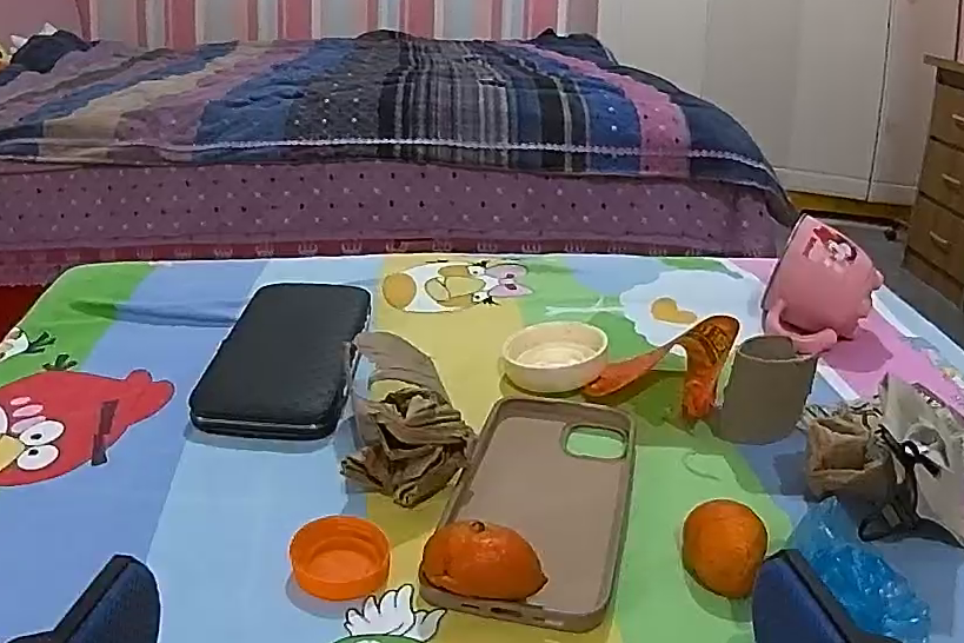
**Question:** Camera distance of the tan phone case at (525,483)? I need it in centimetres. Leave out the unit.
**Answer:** 33.5

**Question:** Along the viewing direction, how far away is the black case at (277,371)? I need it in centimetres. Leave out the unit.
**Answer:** 39.5

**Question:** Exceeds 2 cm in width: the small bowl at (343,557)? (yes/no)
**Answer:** yes

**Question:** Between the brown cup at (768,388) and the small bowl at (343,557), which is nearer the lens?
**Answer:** small bowl

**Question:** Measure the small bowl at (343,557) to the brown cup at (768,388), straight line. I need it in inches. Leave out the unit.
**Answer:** 8.8

